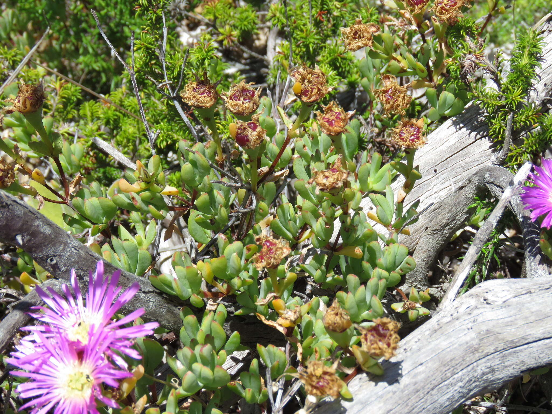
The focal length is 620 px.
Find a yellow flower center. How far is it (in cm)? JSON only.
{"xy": [75, 381], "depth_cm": 20.7}
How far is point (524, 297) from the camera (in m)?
0.24
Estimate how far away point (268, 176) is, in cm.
27.1
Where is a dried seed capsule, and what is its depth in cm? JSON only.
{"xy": [381, 338], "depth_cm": 21.4}
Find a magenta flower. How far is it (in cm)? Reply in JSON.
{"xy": [91, 315], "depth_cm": 22.3}
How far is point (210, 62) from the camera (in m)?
0.35
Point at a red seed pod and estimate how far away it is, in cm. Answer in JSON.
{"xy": [359, 35], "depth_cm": 29.4}
